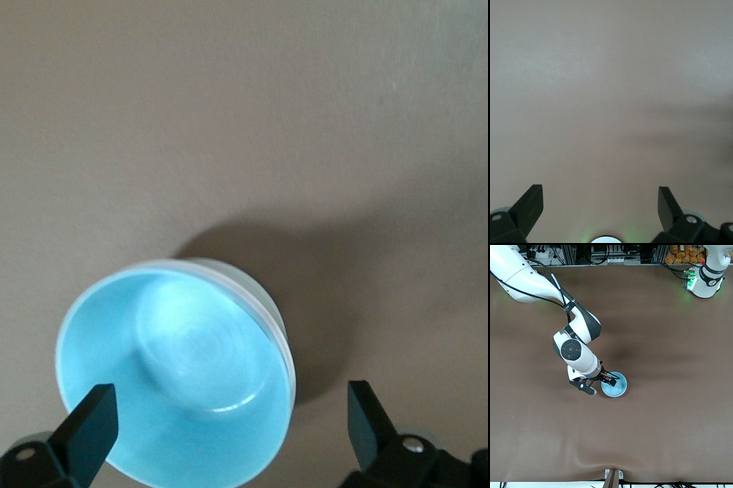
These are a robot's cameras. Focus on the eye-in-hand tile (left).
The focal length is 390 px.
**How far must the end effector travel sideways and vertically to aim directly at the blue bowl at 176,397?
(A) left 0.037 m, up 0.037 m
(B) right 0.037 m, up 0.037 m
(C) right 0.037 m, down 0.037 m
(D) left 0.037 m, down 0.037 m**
(D) left 0.037 m, down 0.037 m

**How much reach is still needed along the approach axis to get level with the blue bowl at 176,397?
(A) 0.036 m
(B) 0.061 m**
(B) 0.061 m

